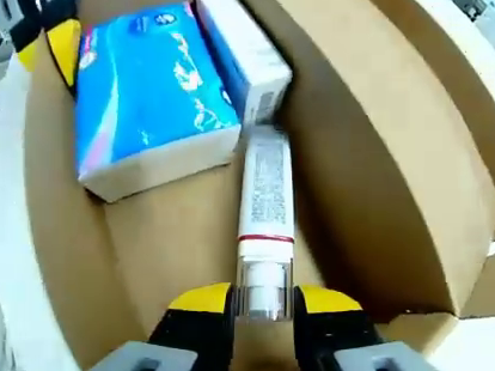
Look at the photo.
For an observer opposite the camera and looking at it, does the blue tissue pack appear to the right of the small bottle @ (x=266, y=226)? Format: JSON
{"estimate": "yes"}
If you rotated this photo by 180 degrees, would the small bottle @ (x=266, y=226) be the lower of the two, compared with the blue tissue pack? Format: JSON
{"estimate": "no"}
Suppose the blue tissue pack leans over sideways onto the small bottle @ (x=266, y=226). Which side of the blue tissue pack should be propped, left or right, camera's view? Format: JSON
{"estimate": "right"}
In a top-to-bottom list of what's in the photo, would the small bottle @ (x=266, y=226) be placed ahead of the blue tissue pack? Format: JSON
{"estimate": "no"}
